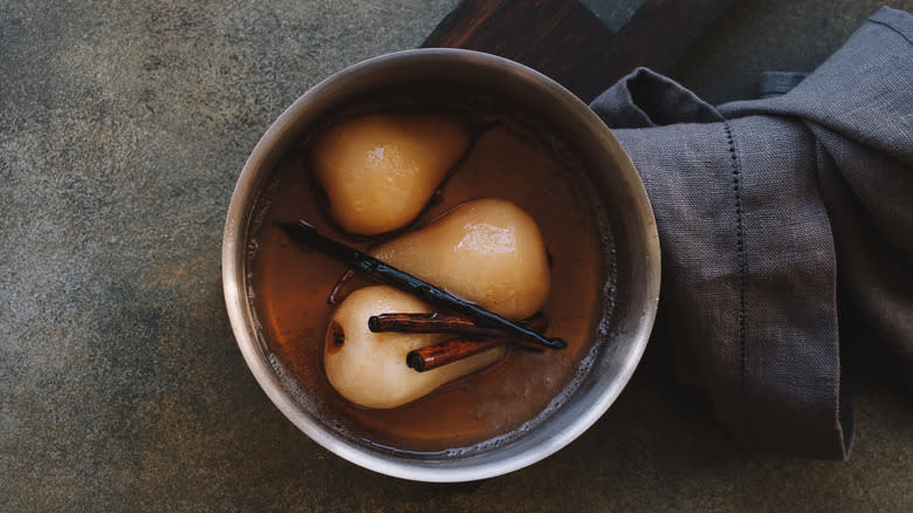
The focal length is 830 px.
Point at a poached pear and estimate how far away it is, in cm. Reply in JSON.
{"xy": [384, 351], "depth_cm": 39.1}
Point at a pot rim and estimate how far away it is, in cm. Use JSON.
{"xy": [249, 322], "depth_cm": 37.3}
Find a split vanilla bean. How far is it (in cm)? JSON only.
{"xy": [411, 285], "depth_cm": 40.5}
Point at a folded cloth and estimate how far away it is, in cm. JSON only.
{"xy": [784, 233], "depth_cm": 43.5}
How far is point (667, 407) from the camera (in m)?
0.50
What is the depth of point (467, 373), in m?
0.42
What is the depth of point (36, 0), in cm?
48.3
